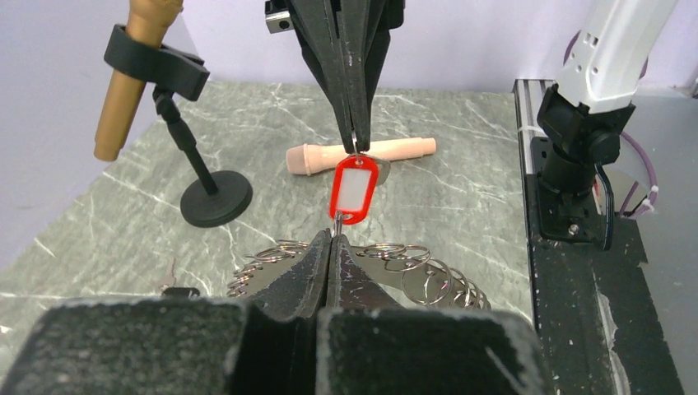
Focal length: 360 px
[INFO] viewer distance to the surface at (39, 364): 3.0 centimetres
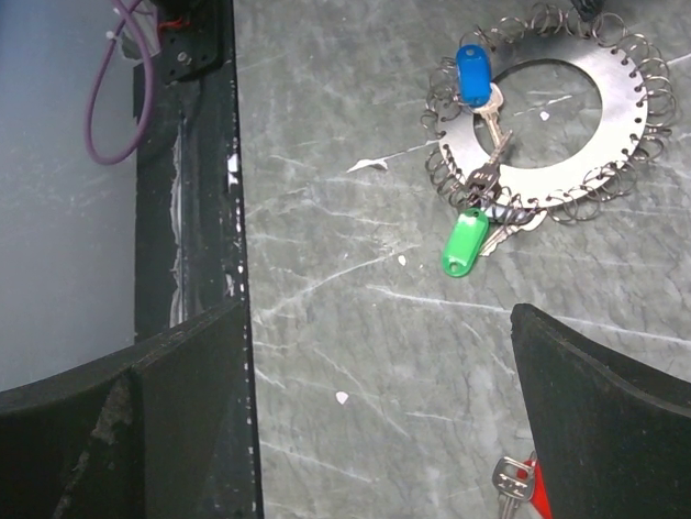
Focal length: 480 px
[INFO] viewer distance to the surface at (188, 164): 46.4 centimetres
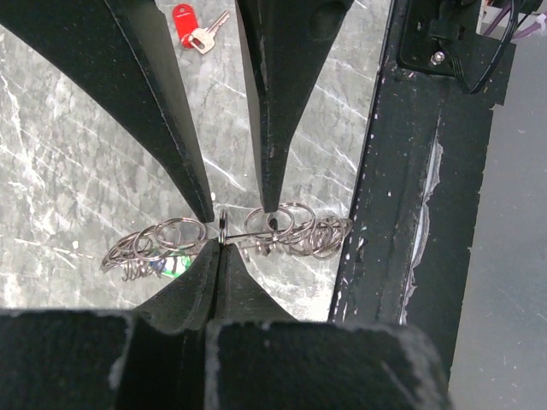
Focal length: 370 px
[INFO] viewer distance to the surface at (50, 21): 6.0 centimetres
